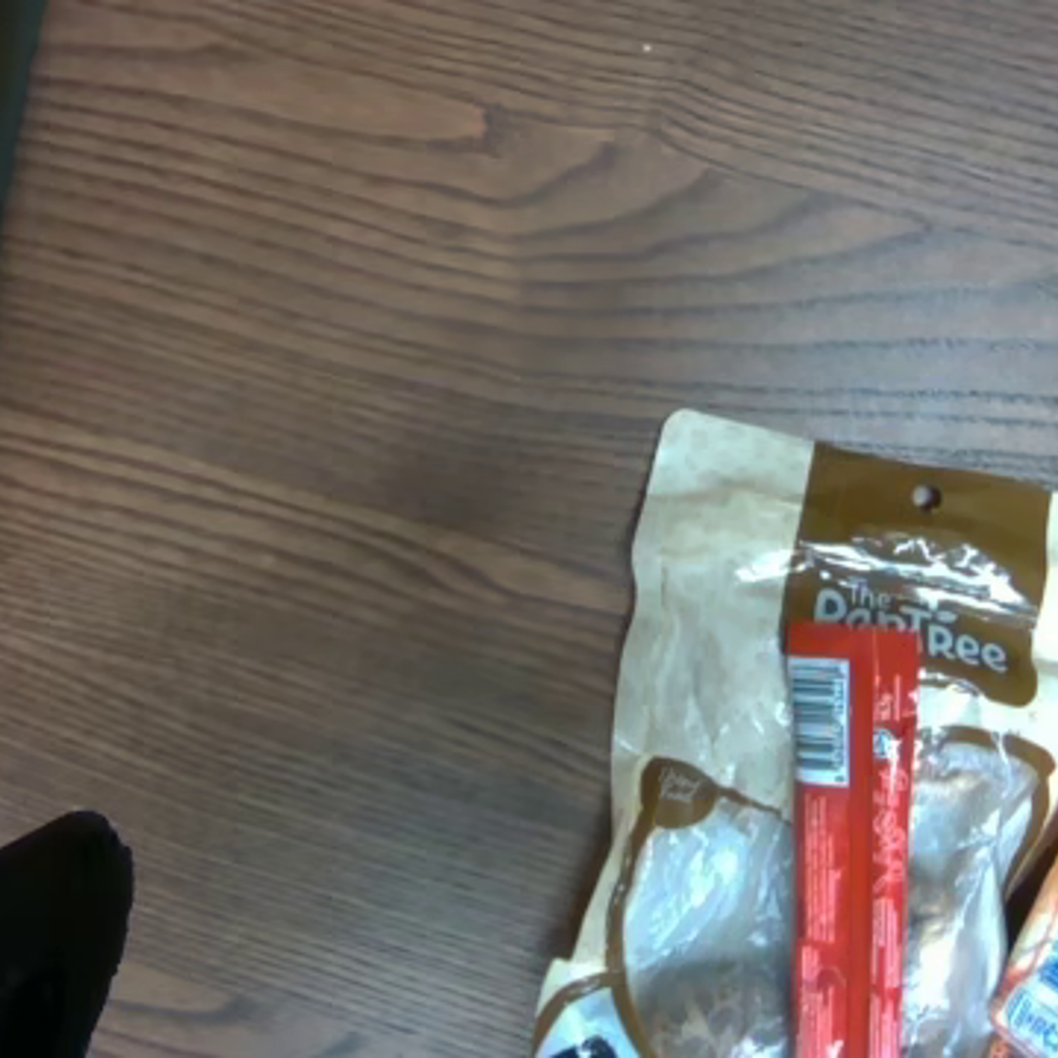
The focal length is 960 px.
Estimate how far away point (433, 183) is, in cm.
28.1
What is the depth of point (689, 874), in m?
0.276
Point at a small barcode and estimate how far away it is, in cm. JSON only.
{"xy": [821, 674], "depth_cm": 24.9}
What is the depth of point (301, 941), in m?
0.299
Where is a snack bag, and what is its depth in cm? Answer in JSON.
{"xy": [794, 530], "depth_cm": 26.5}
